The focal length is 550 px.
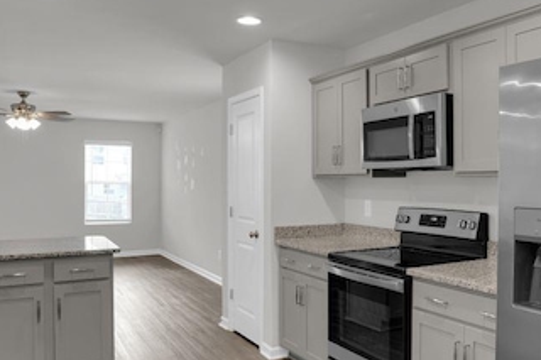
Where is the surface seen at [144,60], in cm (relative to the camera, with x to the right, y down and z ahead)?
(-111, -108, 518)

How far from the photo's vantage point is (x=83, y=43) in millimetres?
4634

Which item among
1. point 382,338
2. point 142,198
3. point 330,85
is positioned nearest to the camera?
point 382,338

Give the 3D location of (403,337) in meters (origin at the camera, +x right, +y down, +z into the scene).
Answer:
(0.70, 0.82, 2.82)

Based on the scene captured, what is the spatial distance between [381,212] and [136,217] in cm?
698

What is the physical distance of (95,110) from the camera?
8.91 m

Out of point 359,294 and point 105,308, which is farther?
point 105,308

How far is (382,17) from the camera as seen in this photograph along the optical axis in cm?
367

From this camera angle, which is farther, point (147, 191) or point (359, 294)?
point (147, 191)

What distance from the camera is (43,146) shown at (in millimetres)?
9671

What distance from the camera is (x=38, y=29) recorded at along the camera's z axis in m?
4.26

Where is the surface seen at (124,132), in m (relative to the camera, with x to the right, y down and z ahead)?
(-2.56, -0.84, 10.27)

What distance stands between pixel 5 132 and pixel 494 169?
340 inches

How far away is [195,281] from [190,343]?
116 inches

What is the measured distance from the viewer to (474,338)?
237 centimetres

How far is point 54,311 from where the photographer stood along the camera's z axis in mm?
3724

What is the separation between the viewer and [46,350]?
3693 millimetres

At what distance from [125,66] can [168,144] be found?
4.51m

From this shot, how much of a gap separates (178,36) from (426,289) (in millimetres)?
2736

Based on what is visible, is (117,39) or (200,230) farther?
(200,230)

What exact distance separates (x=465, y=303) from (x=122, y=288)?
18.6ft

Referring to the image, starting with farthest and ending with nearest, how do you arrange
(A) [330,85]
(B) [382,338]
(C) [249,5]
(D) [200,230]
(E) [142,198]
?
(E) [142,198], (D) [200,230], (A) [330,85], (C) [249,5], (B) [382,338]

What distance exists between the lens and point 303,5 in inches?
137
